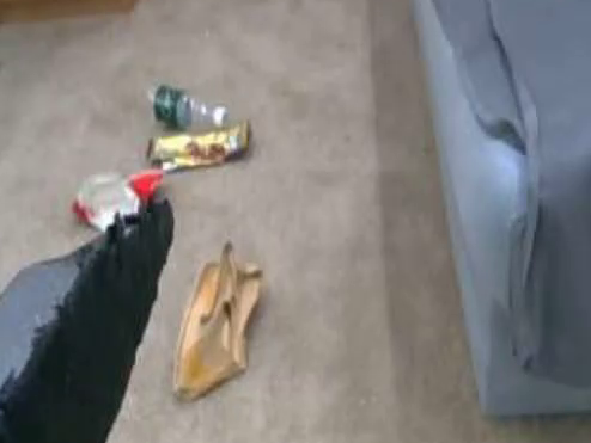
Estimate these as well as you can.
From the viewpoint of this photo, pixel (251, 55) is 146.0 centimeters away.
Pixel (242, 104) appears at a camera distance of 131.1 centimeters.
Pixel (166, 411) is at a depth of 80.5 centimeters.
